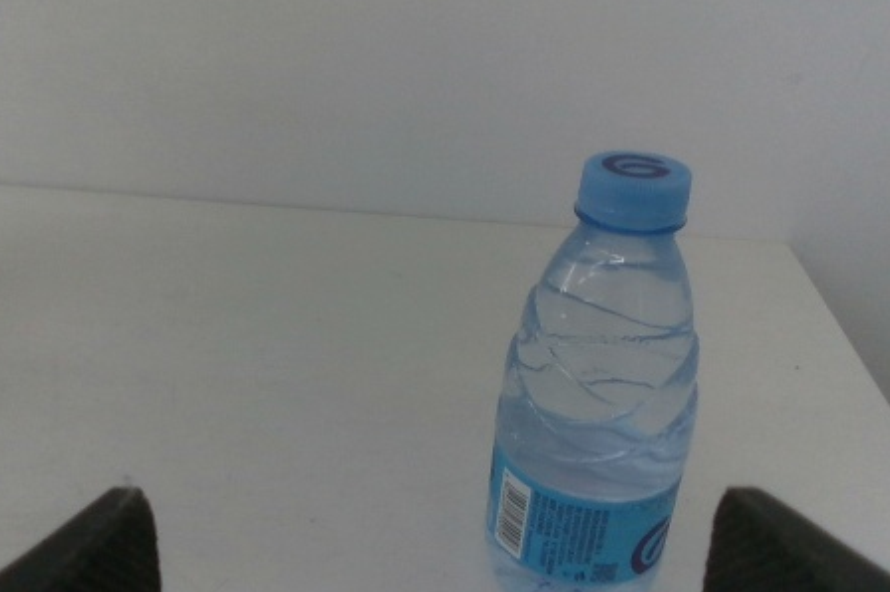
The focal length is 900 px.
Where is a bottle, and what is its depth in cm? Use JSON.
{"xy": [598, 396], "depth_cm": 26.7}
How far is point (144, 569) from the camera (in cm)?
11.0
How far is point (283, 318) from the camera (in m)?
0.495
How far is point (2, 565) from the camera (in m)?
0.329
